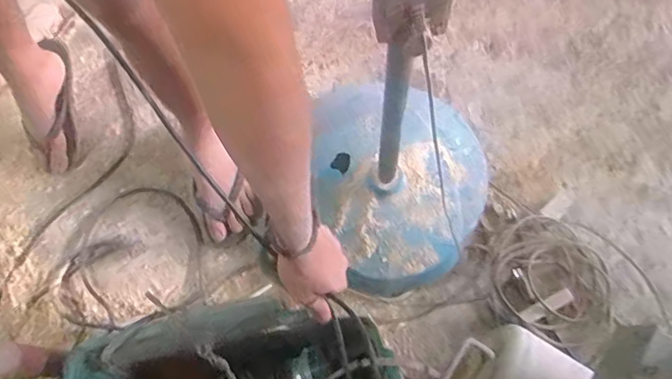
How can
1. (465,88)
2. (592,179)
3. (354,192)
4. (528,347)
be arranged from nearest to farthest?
(528,347) < (354,192) < (592,179) < (465,88)

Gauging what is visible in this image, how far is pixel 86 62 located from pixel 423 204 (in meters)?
0.842

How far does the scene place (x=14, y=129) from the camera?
3.444ft

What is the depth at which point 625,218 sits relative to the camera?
3.074 feet

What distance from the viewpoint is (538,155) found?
1.003 meters

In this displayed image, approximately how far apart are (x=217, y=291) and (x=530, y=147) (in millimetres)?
690

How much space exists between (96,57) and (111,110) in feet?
0.522

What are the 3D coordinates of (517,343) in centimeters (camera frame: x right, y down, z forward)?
(22.3, 19.0, 60.1)

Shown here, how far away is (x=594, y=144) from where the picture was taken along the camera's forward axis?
1000 mm

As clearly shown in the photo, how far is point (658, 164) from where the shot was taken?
98.7 centimetres

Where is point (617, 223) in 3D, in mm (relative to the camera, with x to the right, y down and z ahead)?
(539, 65, 935)

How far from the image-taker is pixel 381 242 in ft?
2.783

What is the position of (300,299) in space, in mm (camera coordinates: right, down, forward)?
(-39, 122, 542)

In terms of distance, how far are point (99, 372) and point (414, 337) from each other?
0.500m

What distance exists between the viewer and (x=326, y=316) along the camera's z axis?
22.93 inches

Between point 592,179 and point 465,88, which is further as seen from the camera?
point 465,88

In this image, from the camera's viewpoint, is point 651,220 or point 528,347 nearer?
point 528,347

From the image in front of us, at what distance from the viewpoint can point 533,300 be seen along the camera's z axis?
0.868 metres

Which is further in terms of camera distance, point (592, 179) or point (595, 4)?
point (595, 4)

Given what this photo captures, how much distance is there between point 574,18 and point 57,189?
1.206 m

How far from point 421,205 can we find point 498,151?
9.97 inches

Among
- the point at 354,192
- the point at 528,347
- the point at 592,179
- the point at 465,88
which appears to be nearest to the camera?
the point at 528,347

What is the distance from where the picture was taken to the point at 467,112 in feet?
3.459
